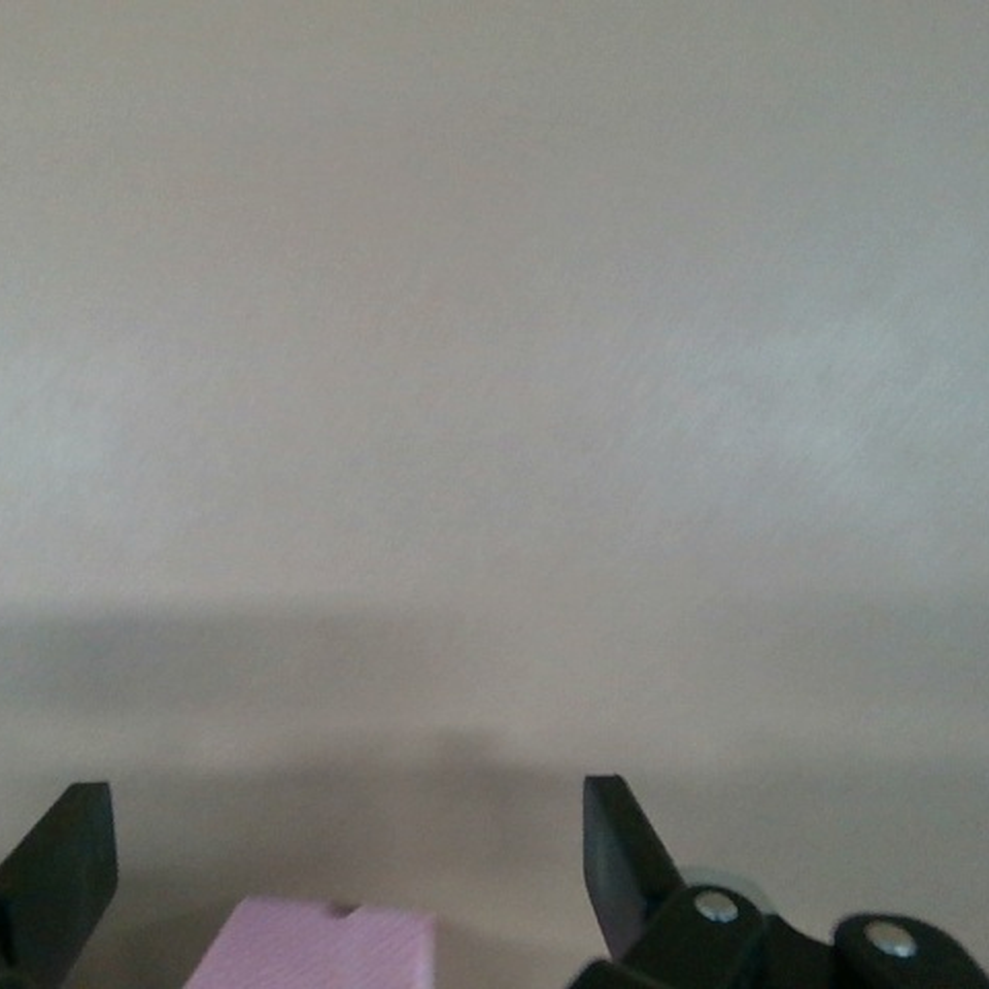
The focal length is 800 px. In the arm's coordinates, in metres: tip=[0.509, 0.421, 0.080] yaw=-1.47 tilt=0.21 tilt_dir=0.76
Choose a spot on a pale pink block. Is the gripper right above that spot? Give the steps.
Pale pink block: pixel (279, 942)
Spot straight below the gripper: (402, 705)
Error right in the image ≈ -0.035 m
Error up in the image ≈ -0.066 m
Image right, in the arm's axes = (cos(yaw), sin(yaw)) = (cos(-1.47), sin(-1.47)) = (0.101, -0.995)
Image up, in the arm's axes = (-sin(yaw), cos(yaw)) = (0.995, 0.101)
Move = error right × image right + error up × image up = -0.035 × (0.101, -0.995) + (-0.066) × (0.995, 0.101) = (-0.069, 0.028) m
Target = tip + move = (0.509, 0.421) + (-0.069, 0.028) = (0.440, 0.449) m
Distance to move = √((-0.069)² + 0.028²) = 0.074 m
Lined up (within 0.02 m)? 0.074 ≥ 0.02, so no
